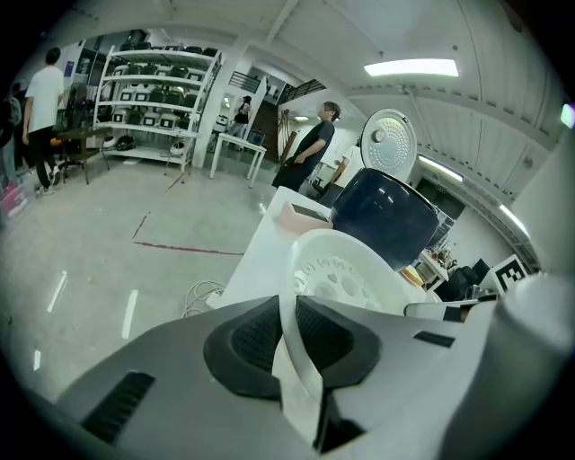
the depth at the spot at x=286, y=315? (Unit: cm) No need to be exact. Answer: ~10 cm
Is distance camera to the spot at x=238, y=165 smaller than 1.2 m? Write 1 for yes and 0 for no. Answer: 0
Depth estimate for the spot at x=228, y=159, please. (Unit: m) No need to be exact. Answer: ~2.58 m
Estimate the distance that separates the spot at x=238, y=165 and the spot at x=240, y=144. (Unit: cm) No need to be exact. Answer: ~92 cm
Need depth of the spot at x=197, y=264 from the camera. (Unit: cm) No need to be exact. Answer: ~86 cm
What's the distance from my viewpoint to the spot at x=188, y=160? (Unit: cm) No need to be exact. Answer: ~198 cm
